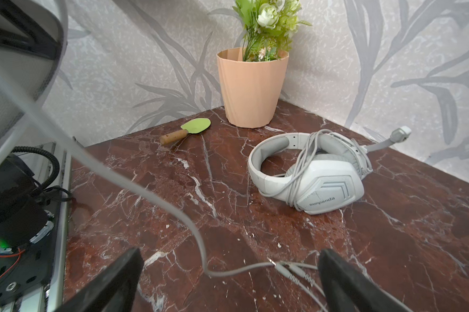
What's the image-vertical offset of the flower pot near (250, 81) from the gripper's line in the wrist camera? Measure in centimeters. 3.7 cm up
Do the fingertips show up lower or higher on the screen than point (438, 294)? higher
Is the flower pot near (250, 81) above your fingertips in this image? yes
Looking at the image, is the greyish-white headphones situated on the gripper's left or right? right
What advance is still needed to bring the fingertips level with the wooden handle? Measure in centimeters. about 40.3 cm
